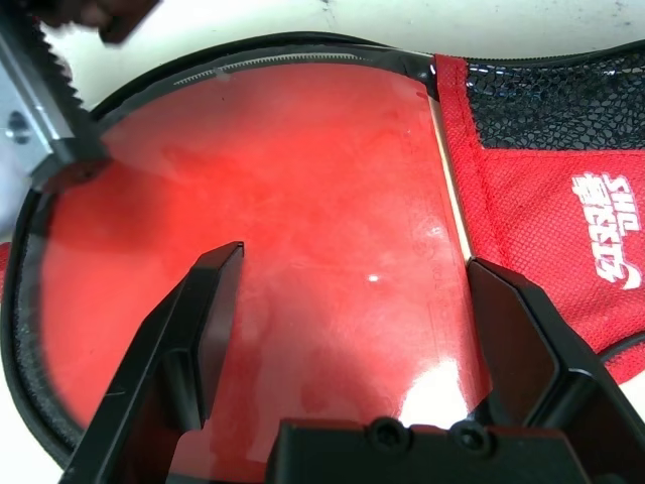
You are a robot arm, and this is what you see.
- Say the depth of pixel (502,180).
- 6 inches
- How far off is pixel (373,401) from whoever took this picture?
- 5 inches
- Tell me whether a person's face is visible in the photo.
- No
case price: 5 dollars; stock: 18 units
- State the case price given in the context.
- 5 dollars
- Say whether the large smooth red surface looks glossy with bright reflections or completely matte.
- Glossy with bright reflections
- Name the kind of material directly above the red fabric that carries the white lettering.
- Black mesh
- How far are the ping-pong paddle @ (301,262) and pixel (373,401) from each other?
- 2 inches
